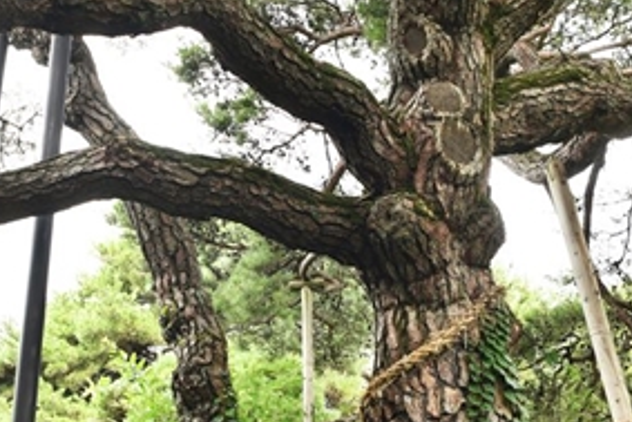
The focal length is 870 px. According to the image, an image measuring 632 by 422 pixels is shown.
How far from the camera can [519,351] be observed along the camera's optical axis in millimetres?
5860

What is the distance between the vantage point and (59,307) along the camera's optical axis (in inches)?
407

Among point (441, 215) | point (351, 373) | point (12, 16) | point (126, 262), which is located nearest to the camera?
point (12, 16)

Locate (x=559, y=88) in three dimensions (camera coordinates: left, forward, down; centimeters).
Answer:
(-95, 356, -49)

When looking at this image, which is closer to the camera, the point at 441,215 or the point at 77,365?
the point at 441,215

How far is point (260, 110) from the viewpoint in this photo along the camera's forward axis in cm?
507

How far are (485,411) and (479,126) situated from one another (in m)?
0.97

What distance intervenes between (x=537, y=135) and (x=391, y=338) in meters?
1.18

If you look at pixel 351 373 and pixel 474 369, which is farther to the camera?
pixel 351 373

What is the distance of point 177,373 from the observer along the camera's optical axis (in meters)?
3.42

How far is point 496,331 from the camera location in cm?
275

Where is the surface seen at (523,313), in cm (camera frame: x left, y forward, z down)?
(-148, 653, 74)

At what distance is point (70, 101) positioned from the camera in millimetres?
3765

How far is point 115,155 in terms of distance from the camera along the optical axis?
8.48 feet

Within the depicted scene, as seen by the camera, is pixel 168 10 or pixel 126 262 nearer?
pixel 168 10

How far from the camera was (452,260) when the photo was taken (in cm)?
283

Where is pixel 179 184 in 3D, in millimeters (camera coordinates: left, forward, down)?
(424, 2647, -83)

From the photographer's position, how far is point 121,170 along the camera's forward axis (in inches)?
102

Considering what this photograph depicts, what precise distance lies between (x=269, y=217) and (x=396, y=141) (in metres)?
0.53

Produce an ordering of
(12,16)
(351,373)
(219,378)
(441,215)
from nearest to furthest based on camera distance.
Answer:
(12,16) → (441,215) → (219,378) → (351,373)

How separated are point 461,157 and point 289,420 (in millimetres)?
3681

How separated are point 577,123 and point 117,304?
7.34m

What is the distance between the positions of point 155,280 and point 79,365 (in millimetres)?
6773
